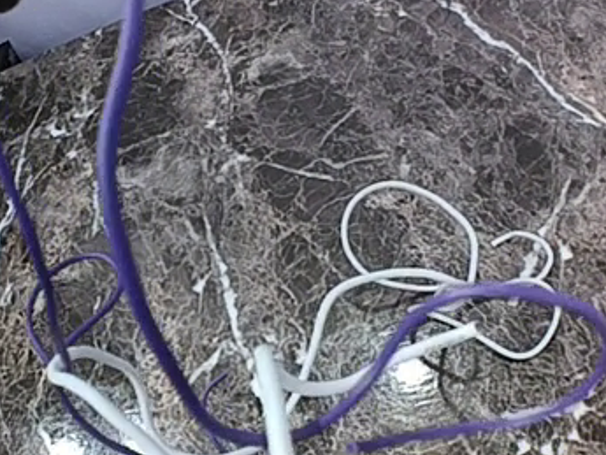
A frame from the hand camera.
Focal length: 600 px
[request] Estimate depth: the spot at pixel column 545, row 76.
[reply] Roughly 35.4 centimeters.
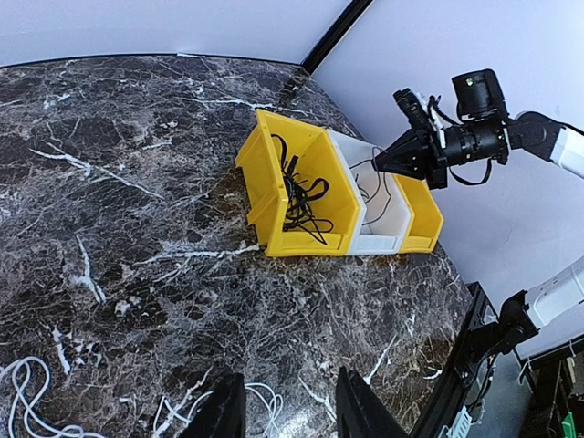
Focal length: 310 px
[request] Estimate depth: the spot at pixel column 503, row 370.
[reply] Roughly 54.1 centimeters.
